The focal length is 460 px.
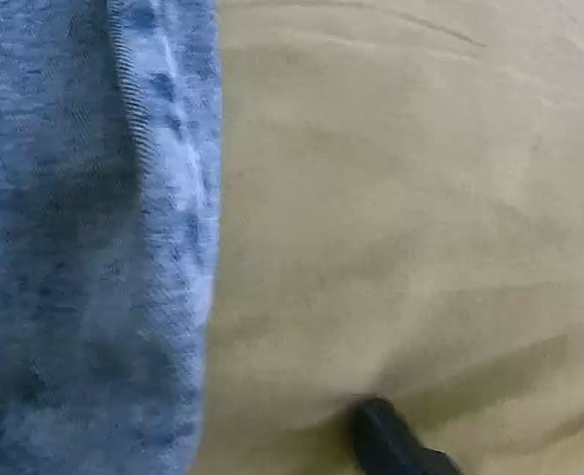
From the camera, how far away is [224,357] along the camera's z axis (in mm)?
93

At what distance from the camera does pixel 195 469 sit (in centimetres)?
8.9

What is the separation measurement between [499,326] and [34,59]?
0.450 ft

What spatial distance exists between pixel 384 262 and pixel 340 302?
0.54 inches

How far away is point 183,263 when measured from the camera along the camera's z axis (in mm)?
85

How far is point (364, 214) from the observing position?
10.4cm

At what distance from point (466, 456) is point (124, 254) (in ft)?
0.31

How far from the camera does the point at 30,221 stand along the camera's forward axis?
3.48 inches

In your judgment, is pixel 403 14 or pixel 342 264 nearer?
pixel 342 264

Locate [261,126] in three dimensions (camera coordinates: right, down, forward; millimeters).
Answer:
(-6, -26, 105)

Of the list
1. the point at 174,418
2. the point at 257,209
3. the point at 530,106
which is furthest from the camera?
the point at 530,106

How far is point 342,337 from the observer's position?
0.10 m

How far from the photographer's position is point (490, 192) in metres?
0.11

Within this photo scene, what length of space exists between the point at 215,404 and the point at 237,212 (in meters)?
0.04

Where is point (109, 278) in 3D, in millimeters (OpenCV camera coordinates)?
(-35, 8, 85)

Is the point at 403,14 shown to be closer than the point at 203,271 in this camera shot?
No

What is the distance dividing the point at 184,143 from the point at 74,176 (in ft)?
0.08

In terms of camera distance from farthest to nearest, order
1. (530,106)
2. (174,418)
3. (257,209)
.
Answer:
(530,106) > (257,209) > (174,418)

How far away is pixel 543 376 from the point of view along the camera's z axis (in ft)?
0.36

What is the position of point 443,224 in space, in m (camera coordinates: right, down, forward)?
(0.038, -0.004, 0.109)

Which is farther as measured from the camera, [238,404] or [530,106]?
[530,106]

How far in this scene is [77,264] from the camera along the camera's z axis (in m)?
0.09

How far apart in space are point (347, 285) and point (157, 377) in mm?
45
